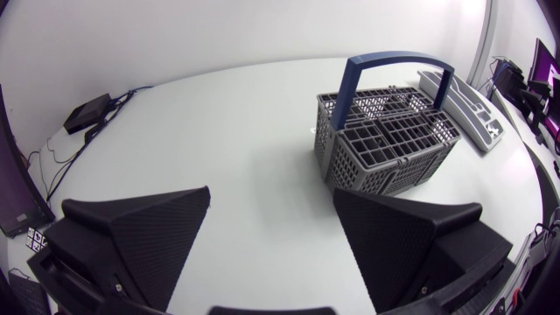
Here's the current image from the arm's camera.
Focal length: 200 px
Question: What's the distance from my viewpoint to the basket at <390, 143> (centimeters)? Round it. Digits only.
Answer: 22

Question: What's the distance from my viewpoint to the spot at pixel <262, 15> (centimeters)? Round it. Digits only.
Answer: 55

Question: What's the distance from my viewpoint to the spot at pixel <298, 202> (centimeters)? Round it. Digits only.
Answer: 30

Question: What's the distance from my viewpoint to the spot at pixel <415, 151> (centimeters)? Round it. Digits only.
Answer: 20

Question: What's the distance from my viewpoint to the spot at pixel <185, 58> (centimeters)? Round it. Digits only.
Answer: 60

